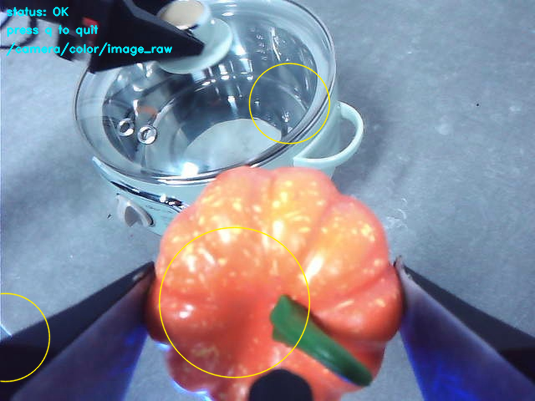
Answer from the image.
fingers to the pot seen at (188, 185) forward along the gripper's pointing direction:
16.2 cm
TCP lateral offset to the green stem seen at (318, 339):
1.0 cm right
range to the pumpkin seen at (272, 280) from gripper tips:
4.1 cm
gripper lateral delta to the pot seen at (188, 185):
6.6 cm left
